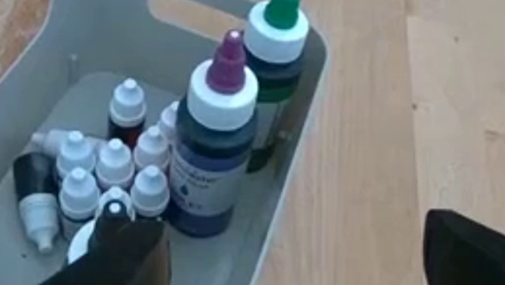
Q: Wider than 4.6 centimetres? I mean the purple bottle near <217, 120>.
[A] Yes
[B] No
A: B
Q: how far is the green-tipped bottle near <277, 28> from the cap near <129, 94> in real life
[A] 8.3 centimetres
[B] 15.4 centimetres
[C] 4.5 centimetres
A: A
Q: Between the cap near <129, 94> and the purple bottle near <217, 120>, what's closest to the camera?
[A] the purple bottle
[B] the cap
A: A
